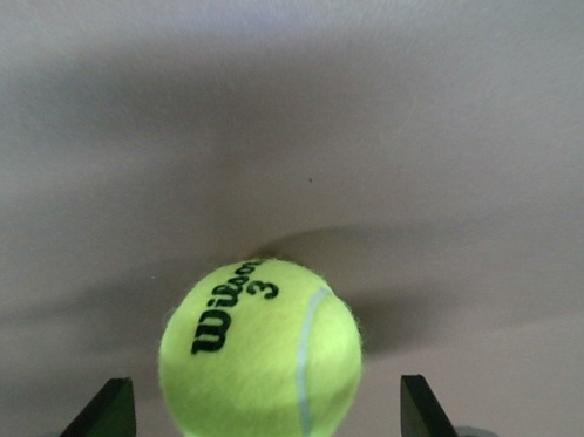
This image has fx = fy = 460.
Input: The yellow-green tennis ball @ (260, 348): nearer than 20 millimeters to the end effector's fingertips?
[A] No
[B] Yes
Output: A
